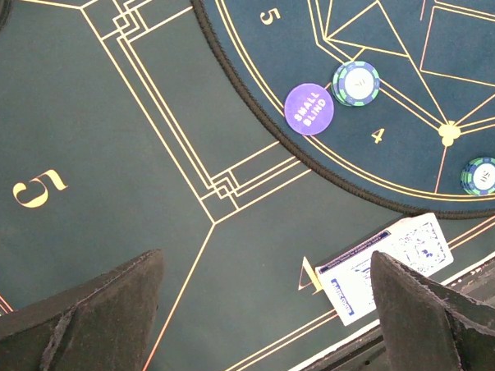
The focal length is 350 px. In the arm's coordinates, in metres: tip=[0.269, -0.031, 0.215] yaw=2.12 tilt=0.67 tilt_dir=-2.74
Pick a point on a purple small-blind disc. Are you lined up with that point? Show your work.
Purple small-blind disc: pixel (307, 102)
Where the gripper would land if it went straight down: (251, 188)
Error right in the image ≈ 0.052 m
Error up in the image ≈ 0.082 m
Image right, in the arm's axes = (cos(yaw), sin(yaw)) = (cos(2.12), sin(2.12)) = (-0.522, 0.853)
Image up, in the arm's axes = (-sin(yaw), cos(yaw)) = (-0.853, -0.522)
Move = error right · image right + error up · image up = 0.052 · (-0.522, 0.853) + 0.082 · (-0.853, -0.522) = (-0.097, 0.002) m
Target = tip + move = (0.269, -0.031) + (-0.097, 0.002) = (0.172, -0.029) m
Distance to move = √((-0.097)² + 0.002²) = 0.097 m
Lined up (within 0.02 m)? 0.097 ≥ 0.02, so no
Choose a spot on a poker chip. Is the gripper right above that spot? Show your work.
Poker chip: pixel (481, 174)
Where the gripper would land if it went straight down: (251, 188)
Error right in the image ≈ 0.237 m
Error up in the image ≈ 0.013 m
Image right, in the arm's axes = (cos(yaw), sin(yaw)) = (cos(2.12), sin(2.12)) = (-0.522, 0.853)
Image up, in the arm's axes = (-sin(yaw), cos(yaw)) = (-0.853, -0.522)
Move = error right · image right + error up · image up = 0.237 · (-0.522, 0.853) + 0.013 · (-0.853, -0.522) = (-0.135, 0.195) m
Target = tip + move = (0.269, -0.031) + (-0.135, 0.195) = (0.134, 0.164) m
Distance to move = √((-0.135)² + 0.195²) = 0.237 m
Lined up (within 0.02 m)? 0.237 ≥ 0.02, so no
